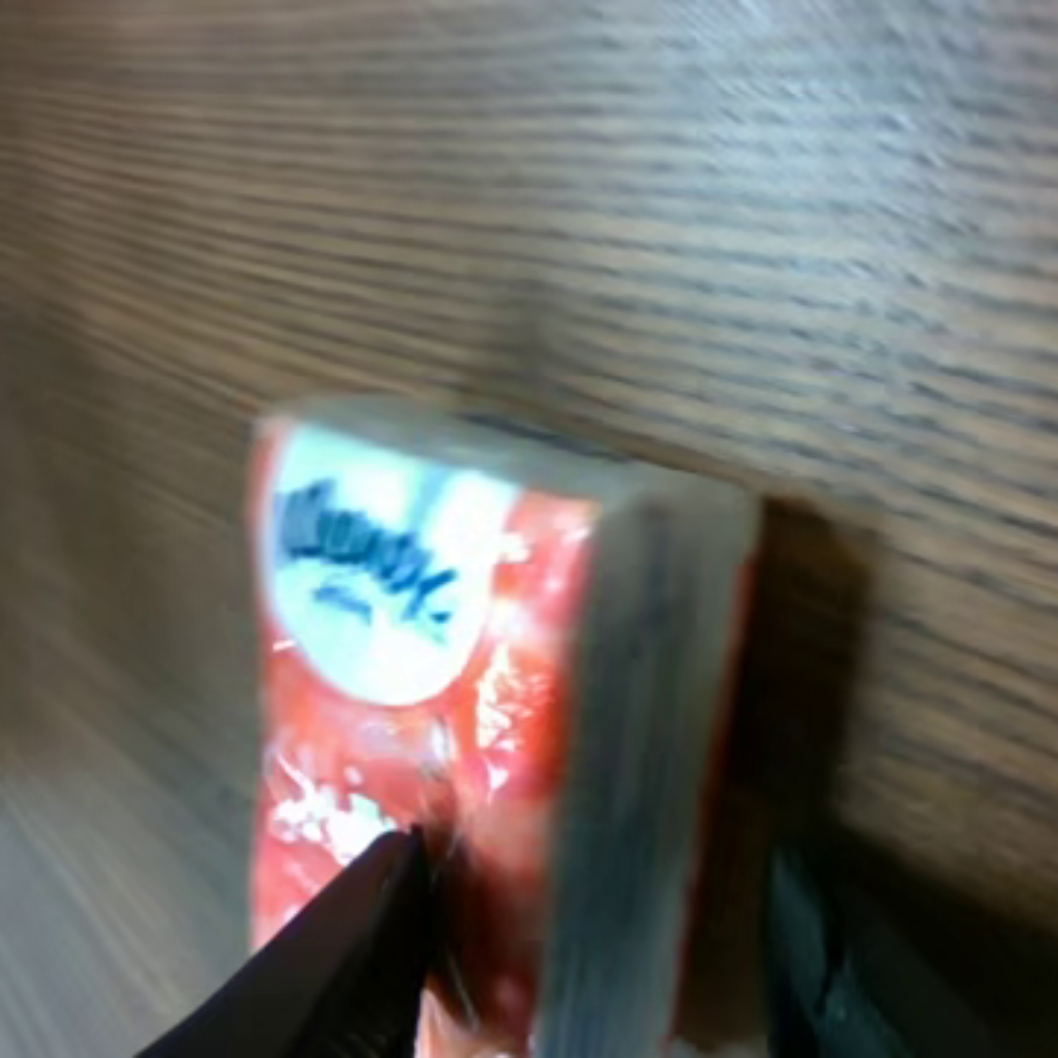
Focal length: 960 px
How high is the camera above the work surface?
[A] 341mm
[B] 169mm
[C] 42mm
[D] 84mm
D
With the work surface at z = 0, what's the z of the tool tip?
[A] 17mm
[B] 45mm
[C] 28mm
A
